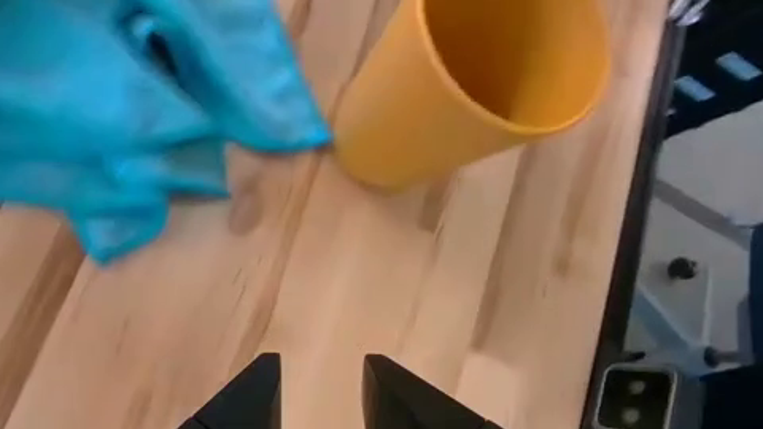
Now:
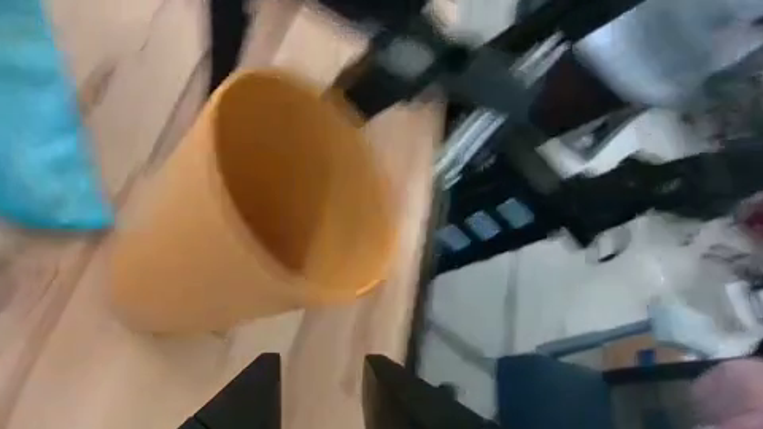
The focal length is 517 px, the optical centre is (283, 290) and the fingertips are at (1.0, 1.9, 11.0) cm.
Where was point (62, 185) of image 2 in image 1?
[287, 112]
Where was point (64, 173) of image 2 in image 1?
[287, 102]
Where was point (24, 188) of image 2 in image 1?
[259, 121]
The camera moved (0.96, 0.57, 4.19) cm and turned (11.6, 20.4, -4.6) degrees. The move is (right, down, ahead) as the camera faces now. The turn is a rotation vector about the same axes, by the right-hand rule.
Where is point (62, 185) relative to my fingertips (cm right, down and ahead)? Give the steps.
Match in image 1: (287, 112)
Lens distortion: small
Corrected for the turn = (287, 112) rotated by (-11.6, -20.4, 4.6) degrees = (110, 210)
Disparity in x = 110 − 62 = 48 px
Pixels from centre = 110 − 283 = -173 px
Depth = (focal length × move right − pixels from centre × move ahead) / disparity = (517 × 0.96 − (-173) × 4.19) / 48 = (496.32 − (-724.87)) / 48 = 1221.19 / 48 = 25.4 cm
Right of the camera = (x − centre x) × depth / focal length = (62 − 283) × 25.4 / 517 = -10.9 cm
Down from the camera = (y − centre y) × depth / focal length = (185 − 290) × 25.4 / 517 = -5.2 cm
Offset = (right, down, depth) − fingertips = (-10.9, -5.2, 25.4) − (1.0, 1.9, 11.0) = (-11.9, -7.1, 14.4) cm
Between the fingers? no
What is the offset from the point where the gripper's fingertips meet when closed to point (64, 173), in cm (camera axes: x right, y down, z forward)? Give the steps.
Match in image 1: (287, 102)
Lens distortion: small
Corrected for the turn = (287, 102) rotated by (-11.6, -20.4, 4.6) degrees = (111, 201)
Disparity in x = 111 − 64 = 47 px
Pixels from centre = 111 − 283 = -172 px
Depth = (focal length × move right − pixels from centre × move ahead) / disparity = (517 × 0.96 − (-172) × 4.19) / 47 = (496.32 − (-720.68)) / 47 = 1217 / 47 = 25.9 cm
Right of the camera = (x − centre x) × depth / focal length = (64 − 283) × 25.9 / 517 = -11.0 cm
Down from the camera = (y − centre y) × depth / focal length = (173 − 290) × 25.9 / 517 = -5.9 cm
Offset = (right, down, depth) − fingertips = (-11.0, -5.9, 25.9) − (1.0, 1.9, 11.0) = (-12.0, -7.8, 14.9) cm
Between the fingers? no
